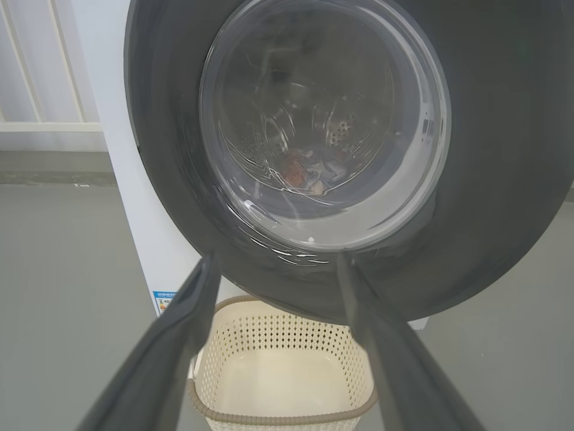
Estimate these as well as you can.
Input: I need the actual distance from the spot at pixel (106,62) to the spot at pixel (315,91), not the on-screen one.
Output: Close to 26.8 centimetres.
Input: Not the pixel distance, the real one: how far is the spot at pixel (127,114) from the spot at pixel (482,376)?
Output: Best guess: 75.5 centimetres.
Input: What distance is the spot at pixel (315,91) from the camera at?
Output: Roughly 39.7 centimetres from the viewpoint.
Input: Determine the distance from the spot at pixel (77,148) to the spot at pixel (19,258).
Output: It's about 52.7 centimetres.
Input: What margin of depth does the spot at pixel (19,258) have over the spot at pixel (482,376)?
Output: Around 22.7 centimetres, I think.
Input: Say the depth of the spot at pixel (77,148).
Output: I'd say 112.5 centimetres.
